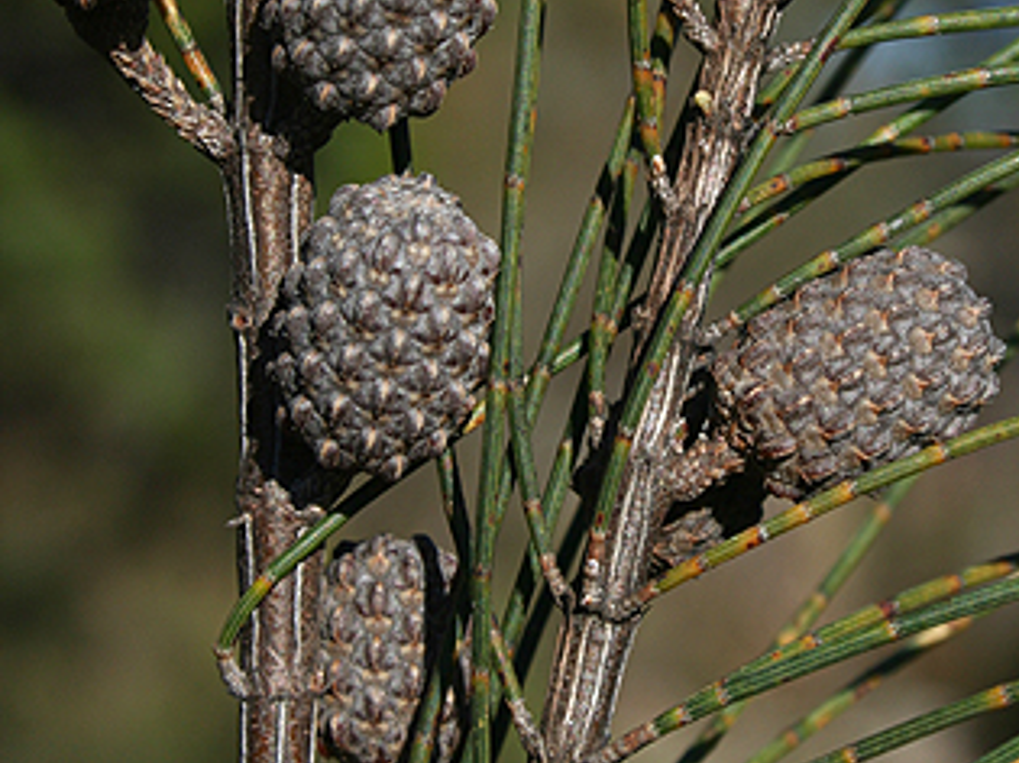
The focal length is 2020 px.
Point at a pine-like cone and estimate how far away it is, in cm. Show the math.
Pixel: (383, 328)
Opposite edges: (354, 473), (415, 176)
Size in the image = √((415 − 354)² + (473 − 176)²) = 303 px
Actual size ≈ 2.0 cm
Distance = focal length × actual size ÷ size in the image = 2020 × 2.0 ÷ 303 = 13.3 cm
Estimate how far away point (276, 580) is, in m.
0.140
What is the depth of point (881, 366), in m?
0.137
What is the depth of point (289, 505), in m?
0.142
